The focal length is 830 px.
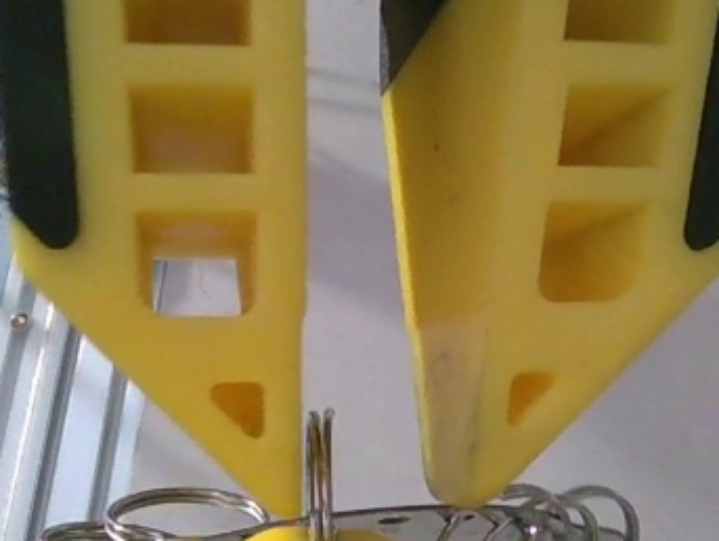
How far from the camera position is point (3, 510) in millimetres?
404

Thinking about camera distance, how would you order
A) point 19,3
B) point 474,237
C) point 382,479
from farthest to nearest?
point 382,479 → point 474,237 → point 19,3

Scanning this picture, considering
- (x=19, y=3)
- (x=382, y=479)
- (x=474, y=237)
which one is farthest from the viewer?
(x=382, y=479)

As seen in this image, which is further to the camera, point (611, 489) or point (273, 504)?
point (611, 489)

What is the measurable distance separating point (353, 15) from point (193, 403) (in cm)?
52.5

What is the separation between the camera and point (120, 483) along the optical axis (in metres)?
0.42

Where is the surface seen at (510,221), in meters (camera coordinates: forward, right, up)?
(0.078, 0.014, 0.005)

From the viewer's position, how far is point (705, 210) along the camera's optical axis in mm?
81

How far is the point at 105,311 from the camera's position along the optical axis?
0.234 feet

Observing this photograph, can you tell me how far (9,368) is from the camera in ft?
1.43

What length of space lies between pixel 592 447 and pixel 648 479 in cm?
3.4

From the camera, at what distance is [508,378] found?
82 millimetres

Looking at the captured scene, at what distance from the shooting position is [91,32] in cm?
6.6

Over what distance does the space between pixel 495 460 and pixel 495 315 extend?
0.02 m

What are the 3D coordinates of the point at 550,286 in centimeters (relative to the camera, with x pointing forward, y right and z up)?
(9.2, 2.1, -0.2)

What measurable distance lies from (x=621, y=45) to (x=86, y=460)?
40.0 cm

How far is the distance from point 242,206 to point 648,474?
17.00 inches

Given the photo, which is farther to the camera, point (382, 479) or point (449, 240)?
point (382, 479)

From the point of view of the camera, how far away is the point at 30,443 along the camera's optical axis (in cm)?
42.1

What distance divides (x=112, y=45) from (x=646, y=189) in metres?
0.05

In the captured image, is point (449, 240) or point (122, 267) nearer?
point (122, 267)

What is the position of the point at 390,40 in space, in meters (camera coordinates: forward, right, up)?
(0.124, 0.005, 0.034)

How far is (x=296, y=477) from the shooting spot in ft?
0.26
